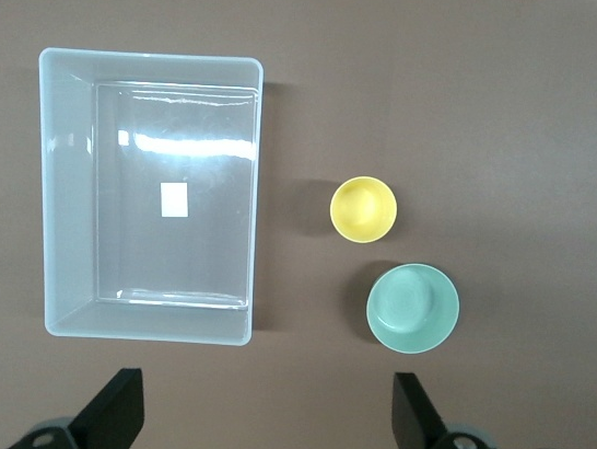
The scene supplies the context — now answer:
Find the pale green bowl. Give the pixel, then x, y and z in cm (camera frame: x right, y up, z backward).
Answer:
[412, 308], at (15.9, -11.7, -58.8)

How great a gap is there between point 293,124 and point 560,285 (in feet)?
1.414

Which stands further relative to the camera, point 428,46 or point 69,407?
point 69,407

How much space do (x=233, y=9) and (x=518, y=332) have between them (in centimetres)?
58.3

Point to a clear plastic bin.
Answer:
(68, 186)

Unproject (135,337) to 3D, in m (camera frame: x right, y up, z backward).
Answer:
(-0.190, -0.132, -0.487)

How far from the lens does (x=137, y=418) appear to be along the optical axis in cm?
14.5

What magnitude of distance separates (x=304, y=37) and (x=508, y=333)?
1.610 ft

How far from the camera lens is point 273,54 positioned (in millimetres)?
552

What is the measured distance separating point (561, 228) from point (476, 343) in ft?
0.644

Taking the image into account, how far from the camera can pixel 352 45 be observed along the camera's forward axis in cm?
55.2

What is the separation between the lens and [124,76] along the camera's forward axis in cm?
52.7

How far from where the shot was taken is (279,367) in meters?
0.595

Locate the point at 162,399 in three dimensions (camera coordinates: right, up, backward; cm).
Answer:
(-19.5, -25.0, -59.7)

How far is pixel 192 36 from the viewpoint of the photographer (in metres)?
0.549

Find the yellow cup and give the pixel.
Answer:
(363,208)

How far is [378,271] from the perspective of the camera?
0.583 meters

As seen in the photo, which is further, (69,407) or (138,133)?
(69,407)

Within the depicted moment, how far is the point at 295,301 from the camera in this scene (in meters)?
0.586
